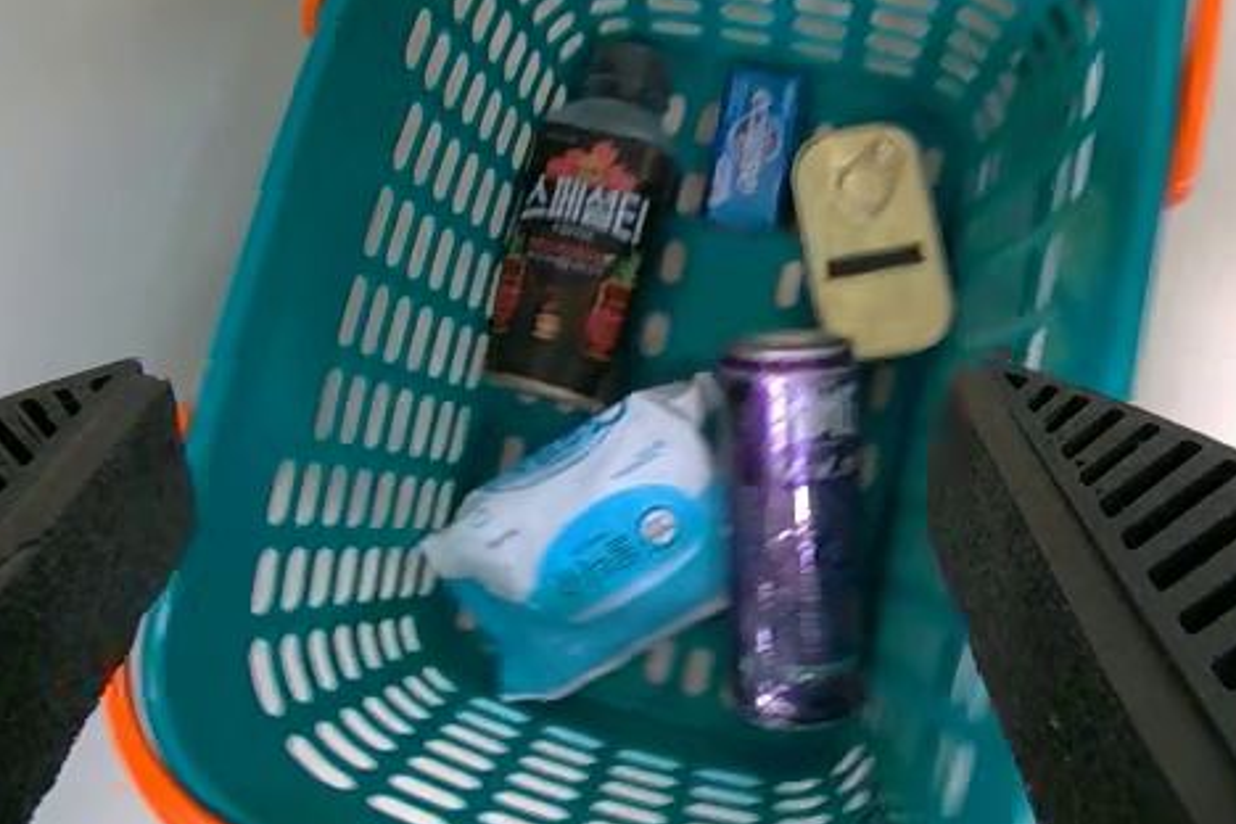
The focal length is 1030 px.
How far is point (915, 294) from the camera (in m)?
0.437
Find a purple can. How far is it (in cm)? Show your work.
Location: (793, 381)
Endpoints: (733, 530), (857, 525)
Span in the image = √((857 - 733)² + (530 - 525)²) = 124 px
Actual span ≈ 4.8 cm
Distance from the camera = focal length × actual span / span in the image = 1030 × 4.8 / 124 = 39.9 cm
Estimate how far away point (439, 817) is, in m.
0.343
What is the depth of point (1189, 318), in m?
0.337
